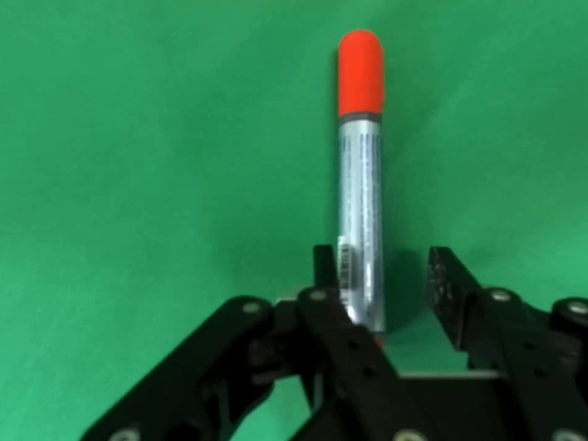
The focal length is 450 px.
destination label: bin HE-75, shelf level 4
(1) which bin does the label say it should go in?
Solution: it should go in bin HE-75.
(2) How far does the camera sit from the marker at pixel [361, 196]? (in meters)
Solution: Roughly 0.176 m from the viewpoint.
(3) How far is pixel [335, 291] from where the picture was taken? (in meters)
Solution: It's roughly 0.132 m from the lens.
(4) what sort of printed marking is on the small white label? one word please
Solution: barcode
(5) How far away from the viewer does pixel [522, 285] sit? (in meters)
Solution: Pixel [522, 285] sits about 0.179 m away.
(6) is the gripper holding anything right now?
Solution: it doesn't look like it has a firm grip, but a marker is lying between its open fingers.
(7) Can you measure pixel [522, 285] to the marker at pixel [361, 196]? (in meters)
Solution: It comes to 0.074 m.
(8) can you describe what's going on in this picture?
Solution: a silver marker with a bright red-orange cap is lying on a plain green surface. the black fingers of a gripper reach in from the bottom, open on either side of its lower end.
